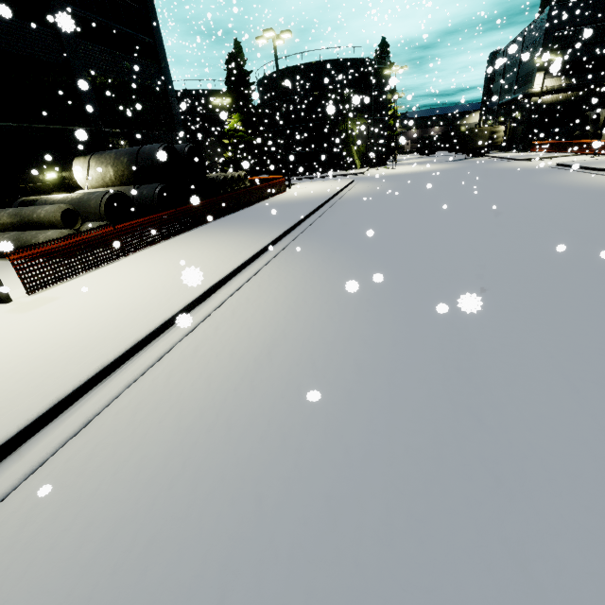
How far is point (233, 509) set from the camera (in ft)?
8.30

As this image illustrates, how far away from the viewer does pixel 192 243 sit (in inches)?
412

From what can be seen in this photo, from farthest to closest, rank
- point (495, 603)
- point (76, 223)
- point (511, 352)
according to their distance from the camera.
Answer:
point (76, 223)
point (511, 352)
point (495, 603)

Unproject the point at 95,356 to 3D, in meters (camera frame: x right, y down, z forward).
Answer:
(-2.97, 0.78, 4.34)

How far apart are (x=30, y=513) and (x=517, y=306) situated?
671 centimetres

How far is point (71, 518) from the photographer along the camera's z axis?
2596 millimetres

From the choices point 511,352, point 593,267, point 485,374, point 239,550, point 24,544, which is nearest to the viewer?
point 239,550

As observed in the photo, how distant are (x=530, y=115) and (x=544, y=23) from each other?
939 cm

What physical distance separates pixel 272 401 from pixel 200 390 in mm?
1006

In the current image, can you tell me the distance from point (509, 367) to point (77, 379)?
5.47 meters

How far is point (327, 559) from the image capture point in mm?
2166

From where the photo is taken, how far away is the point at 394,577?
204 cm

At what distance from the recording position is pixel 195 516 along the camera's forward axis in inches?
99.2

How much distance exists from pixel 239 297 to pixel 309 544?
16.1 feet

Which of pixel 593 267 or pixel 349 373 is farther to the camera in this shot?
pixel 593 267

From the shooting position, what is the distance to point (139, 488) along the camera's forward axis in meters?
2.79

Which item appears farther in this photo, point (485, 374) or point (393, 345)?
point (393, 345)

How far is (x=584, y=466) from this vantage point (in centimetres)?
258

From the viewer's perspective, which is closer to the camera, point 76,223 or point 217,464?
point 217,464

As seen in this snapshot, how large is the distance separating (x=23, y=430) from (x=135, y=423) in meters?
1.12

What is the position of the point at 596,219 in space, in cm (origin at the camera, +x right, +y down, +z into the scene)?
(906, -254, 930)

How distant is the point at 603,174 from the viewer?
1712 cm

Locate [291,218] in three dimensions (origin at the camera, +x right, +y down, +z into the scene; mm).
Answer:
(-462, -3554, 12852)
